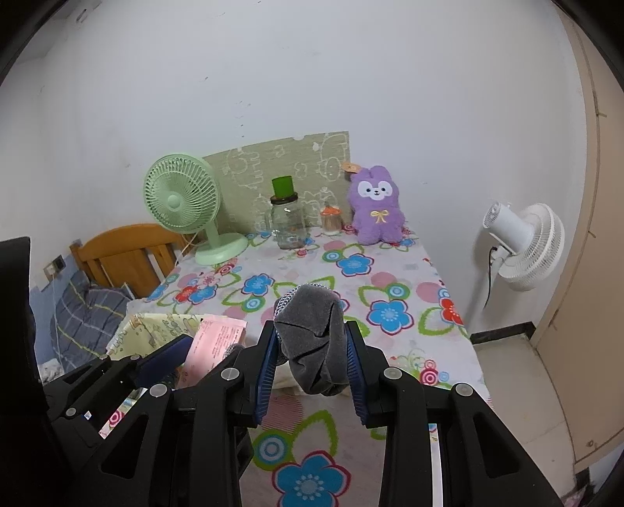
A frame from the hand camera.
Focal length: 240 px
Q: Is the surface at (239, 371) more remote from the camera than the surface at (396, 308)?
A: no
Q: Is the surface at (444, 153) more remote from the camera than the surface at (491, 294)?
A: no
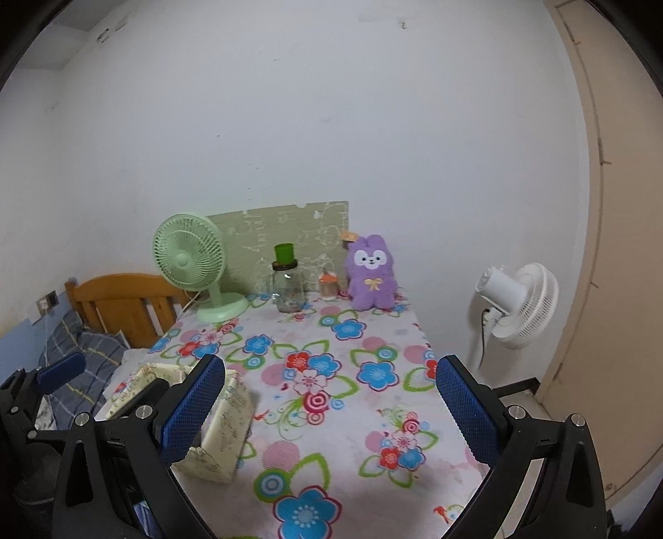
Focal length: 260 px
Q: Is the surface at (487, 120) more remote from the camera than the surface at (466, 353)?
A: no
Q: Is the surface at (385, 285) more remote from the camera than the surface at (358, 429)?
A: yes
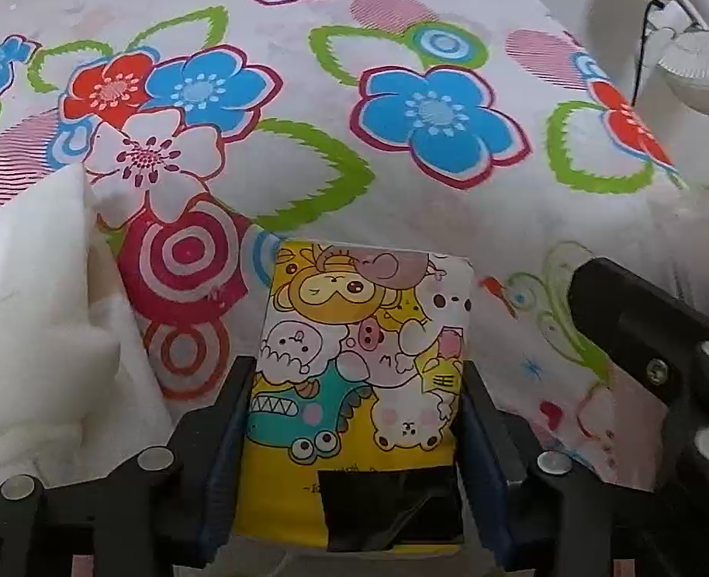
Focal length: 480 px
Q: Is the surface at (91, 455) more remote from the camera than the surface at (423, 106)?
A: no
Q: Is the surface at (412, 181) more remote from the camera than the surface at (382, 429)?
A: yes
